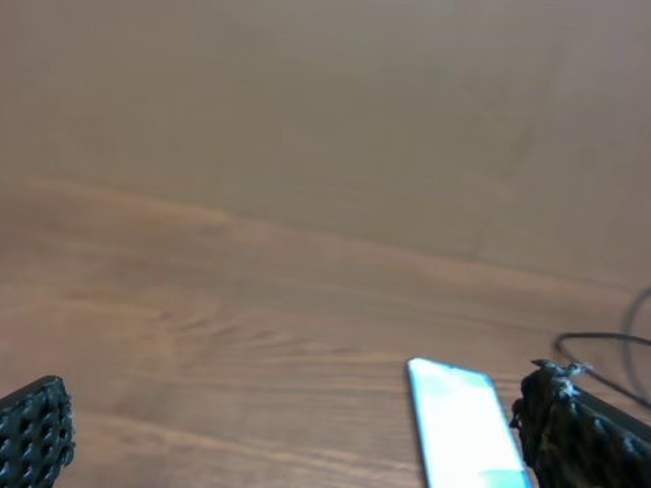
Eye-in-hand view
**What is the fingertip distance to the phone at (469, 454)?
A. 28.7 centimetres B. 13.8 centimetres**
A

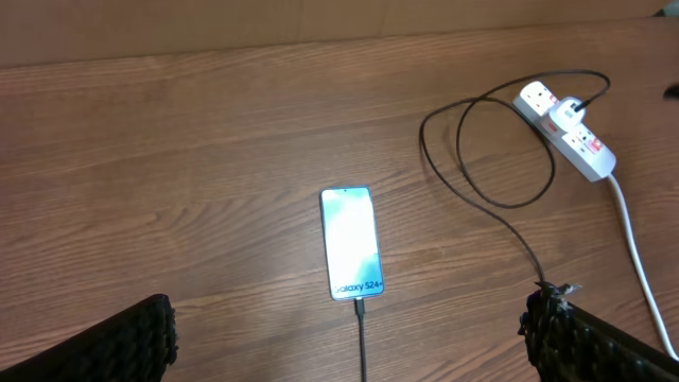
**What is the fingertip distance to the phone?
A. 28.2 centimetres B. 40.7 centimetres**
B

